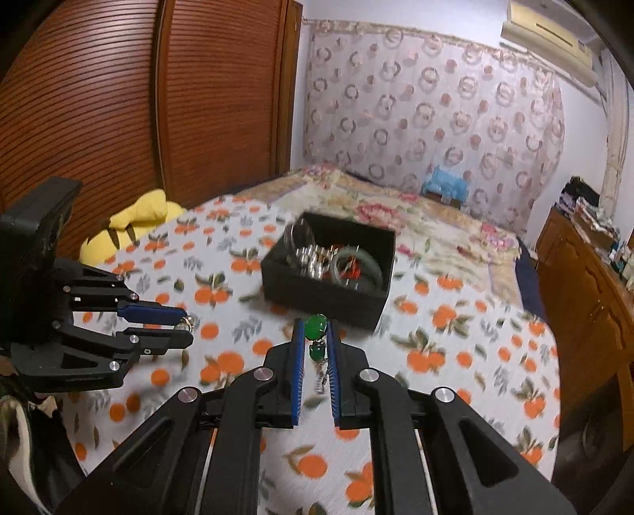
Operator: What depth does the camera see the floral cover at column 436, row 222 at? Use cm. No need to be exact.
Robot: 112 cm
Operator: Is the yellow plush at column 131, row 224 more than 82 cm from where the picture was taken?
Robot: nope
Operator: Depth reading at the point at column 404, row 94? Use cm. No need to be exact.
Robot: 151 cm
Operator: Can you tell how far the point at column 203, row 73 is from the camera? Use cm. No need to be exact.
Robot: 67 cm
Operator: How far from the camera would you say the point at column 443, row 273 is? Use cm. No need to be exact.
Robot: 33 cm
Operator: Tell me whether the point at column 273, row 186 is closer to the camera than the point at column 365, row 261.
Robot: nope
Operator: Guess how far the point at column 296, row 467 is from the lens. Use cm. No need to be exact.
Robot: 14 cm
